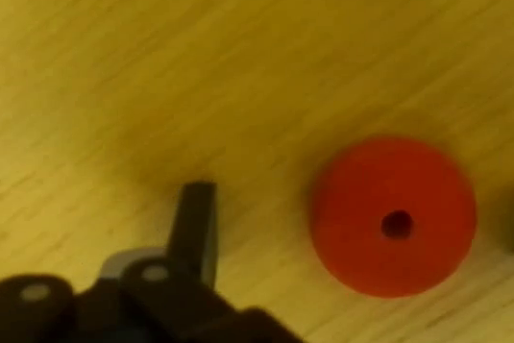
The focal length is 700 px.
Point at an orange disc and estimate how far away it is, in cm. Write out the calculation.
Pixel: (392, 194)
Edge pixels: (312, 217), (476, 217)
Size in the image = 476 − 312 = 164 px
Physical size ≈ 3.6 cm
Depth = focal length × physical size / size in the image = 700 × 3.6 / 164 = 15.4 cm
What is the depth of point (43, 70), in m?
0.15
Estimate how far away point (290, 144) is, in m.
0.16
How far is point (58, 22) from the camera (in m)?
0.15
